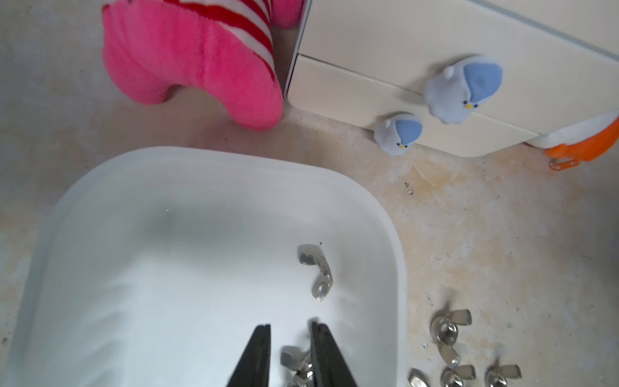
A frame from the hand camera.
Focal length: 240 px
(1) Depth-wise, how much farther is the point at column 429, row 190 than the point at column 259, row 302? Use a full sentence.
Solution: The distance from the camera to the point at column 429, row 190 exceeds that to the point at column 259, row 302 by 1.8 inches.
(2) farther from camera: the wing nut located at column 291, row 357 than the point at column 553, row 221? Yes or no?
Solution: no
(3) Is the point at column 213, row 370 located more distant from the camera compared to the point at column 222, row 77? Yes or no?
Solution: yes
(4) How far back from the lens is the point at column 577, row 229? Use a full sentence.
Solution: The distance between the lens and the point at column 577, row 229 is 9.5 inches.
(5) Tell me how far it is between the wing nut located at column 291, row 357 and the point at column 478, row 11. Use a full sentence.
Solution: The vector from the wing nut located at column 291, row 357 to the point at column 478, row 11 has a length of 7.9 inches.
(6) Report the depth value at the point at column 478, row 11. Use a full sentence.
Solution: From where the picture was taken, the point at column 478, row 11 is about 4.1 inches away.
